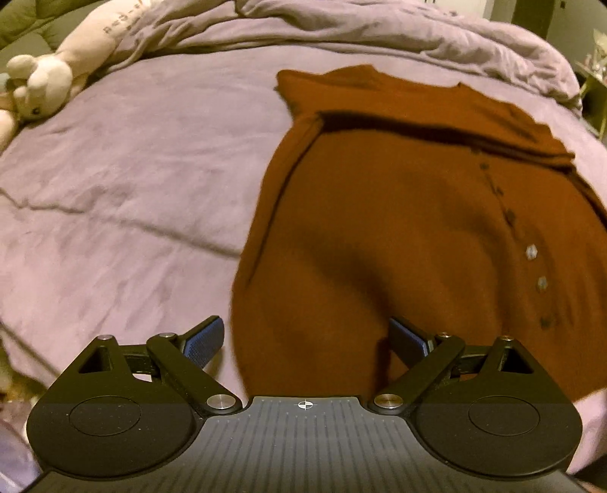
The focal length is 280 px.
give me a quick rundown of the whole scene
A rust-brown buttoned garment is laid out on a bed with pale purple bedding, with a dark two-jaw gripper in the foreground. A bunched-up purple blanket lies across the far side of the bed. A pale plush toy is in the upper left corner.
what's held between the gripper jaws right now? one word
Nothing
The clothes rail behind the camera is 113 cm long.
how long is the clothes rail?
The clothes rail is 113 cm long.
Say whether the point at column 114, row 127 is located less than 20 cm from the camera that shot this. (yes/no)
no
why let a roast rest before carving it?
Resting helps the meat hold on to its juices when you slice it.
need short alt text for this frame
Robot gripper over folded garment on bed
I'd like the distance from the camera to the purple bedsheet near column 125, row 212. Roughly is fine. Tell me briefly.
Estimated at 21 cm.
What's the depth of the rust-brown buttoned garment near column 398, row 235 in this frame? Roughly is fine. Tell me briefly.
Roughly 19 cm from the viewpoint.
